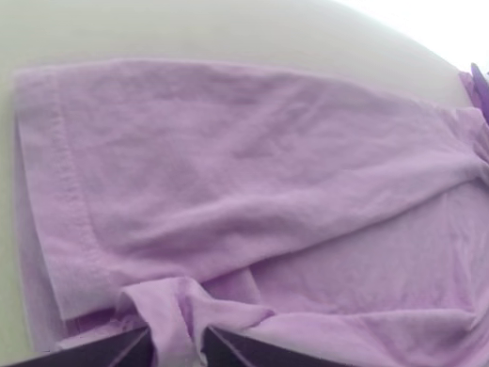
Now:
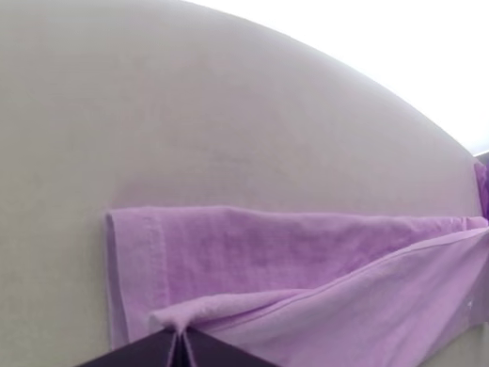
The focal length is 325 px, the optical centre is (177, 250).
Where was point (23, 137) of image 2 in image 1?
out of view
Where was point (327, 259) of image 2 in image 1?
[255, 100]
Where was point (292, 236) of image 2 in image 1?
[202, 78]
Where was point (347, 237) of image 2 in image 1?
[278, 84]
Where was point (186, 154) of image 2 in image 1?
[91, 40]
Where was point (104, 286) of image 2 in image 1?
[12, 135]
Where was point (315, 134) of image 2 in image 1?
[231, 18]
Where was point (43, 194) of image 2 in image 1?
out of view
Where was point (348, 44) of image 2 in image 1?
out of view
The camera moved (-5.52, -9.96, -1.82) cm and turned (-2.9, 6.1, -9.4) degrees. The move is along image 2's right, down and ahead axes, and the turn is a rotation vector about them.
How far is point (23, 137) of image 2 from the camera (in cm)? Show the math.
In image 1: out of view, so can't triangulate
Depth by eye ≈ 14.6 cm
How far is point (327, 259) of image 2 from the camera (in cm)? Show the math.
In image 1: (255, 100)
Lens distortion: too large to triangulate
Depth by eye ≈ 19.9 cm
